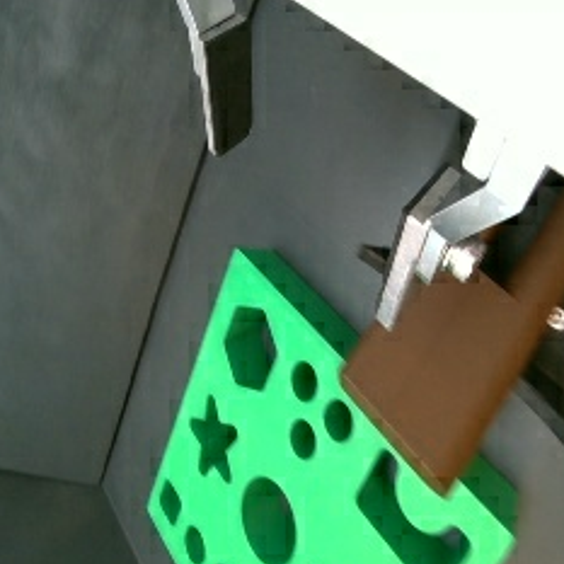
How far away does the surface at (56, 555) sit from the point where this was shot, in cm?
44.4 centimeters
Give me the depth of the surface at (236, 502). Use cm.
31.0 centimeters
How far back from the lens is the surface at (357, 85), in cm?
29.8 centimeters
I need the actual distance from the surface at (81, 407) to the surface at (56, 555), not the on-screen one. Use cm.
13.1 centimeters
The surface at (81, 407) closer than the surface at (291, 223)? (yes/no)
No
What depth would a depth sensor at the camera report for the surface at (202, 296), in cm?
39.7 centimeters
